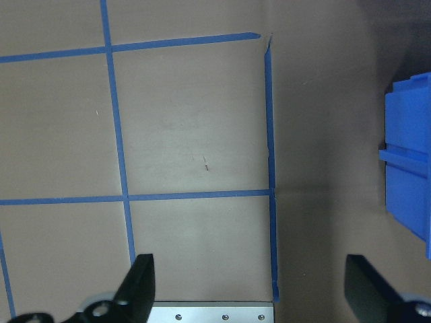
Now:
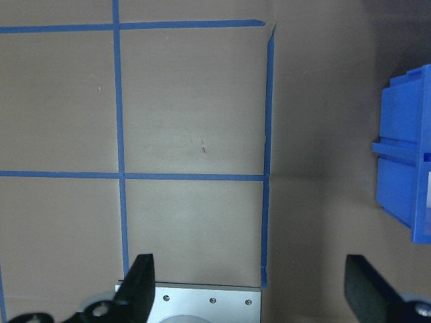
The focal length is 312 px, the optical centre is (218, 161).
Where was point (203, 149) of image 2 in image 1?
[205, 166]
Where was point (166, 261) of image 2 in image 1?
[176, 280]
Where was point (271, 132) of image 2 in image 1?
[273, 145]
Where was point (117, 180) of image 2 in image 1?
[121, 202]
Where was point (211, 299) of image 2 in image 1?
[223, 316]
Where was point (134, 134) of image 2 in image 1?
[135, 156]
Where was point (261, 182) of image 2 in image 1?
[267, 196]
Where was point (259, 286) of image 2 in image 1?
[271, 300]
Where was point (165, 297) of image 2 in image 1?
[177, 316]
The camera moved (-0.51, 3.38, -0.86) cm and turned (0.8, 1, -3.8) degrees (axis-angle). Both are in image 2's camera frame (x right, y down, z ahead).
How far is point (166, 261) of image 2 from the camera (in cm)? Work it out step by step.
In image 1: (176, 280)
Lens distortion: small
With the camera's turn undone = (176, 280) rotated by (-0.8, -1, 3.8) degrees = (162, 282)
Shift in y = 282 − 261 = 21 px
Pixels from centre = 282 − 161 = 121 px
Depth = (focal length × move down − pixels from centre × move ahead) / shift = (312 × 3.38 − 121 × (-0.86)) / 21 = (1054.56 − (-104.06)) / 21 = 1158.62 / 21 = 55.2 cm
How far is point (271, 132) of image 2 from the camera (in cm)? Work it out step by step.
In image 1: (273, 145)
Lens distortion: small
With the camera's turn undone = (273, 145) rotated by (-0.8, -1, 3.8) degrees = (268, 153)
Shift in y = 153 − 132 = 21 px
Pixels from centre = 153 − 161 = -8 px
Depth = (focal length × move down − pixels from centre × move ahead) / shift = (312 × 3.38 − (-8) × (-0.86)) / 21 = (1054.56 − 6.88) / 21 = 1047.68 / 21 = 49.9 cm
